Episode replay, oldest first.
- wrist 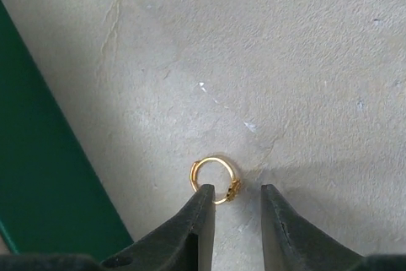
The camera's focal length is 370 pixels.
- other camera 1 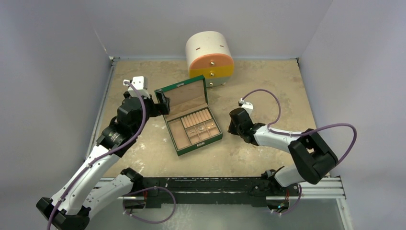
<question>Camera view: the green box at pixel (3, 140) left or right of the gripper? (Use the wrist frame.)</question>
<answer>left</answer>
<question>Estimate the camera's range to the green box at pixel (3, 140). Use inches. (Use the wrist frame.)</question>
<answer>around 6 inches</answer>
